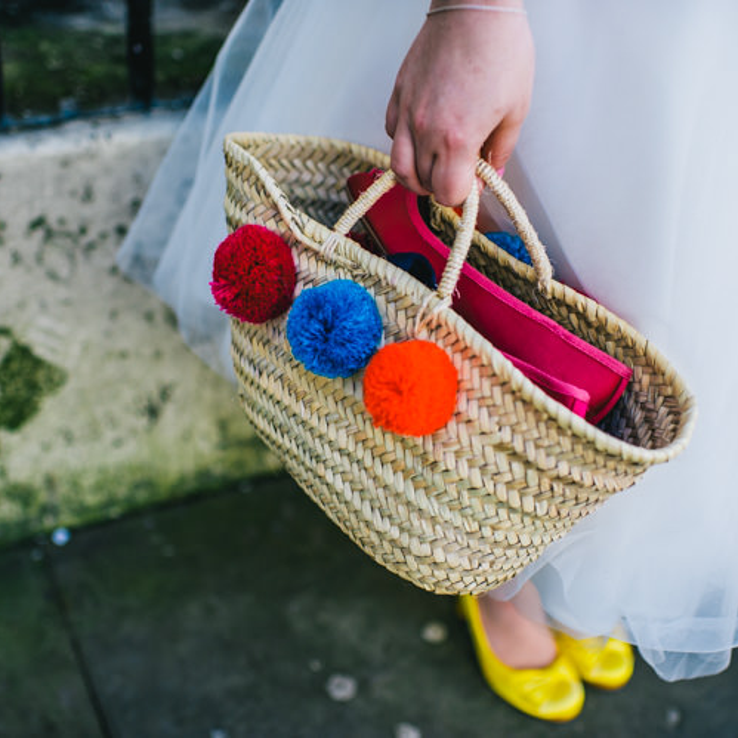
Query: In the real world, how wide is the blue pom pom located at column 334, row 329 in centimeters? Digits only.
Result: 6.5
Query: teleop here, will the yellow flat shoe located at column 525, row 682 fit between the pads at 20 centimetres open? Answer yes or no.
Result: yes
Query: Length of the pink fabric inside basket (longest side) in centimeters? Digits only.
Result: 24.8
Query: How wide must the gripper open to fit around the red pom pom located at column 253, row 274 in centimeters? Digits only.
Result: 6.8
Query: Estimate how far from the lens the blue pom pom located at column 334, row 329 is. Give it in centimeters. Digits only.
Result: 73.0
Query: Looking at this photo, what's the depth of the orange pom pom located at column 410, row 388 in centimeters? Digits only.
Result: 70.0
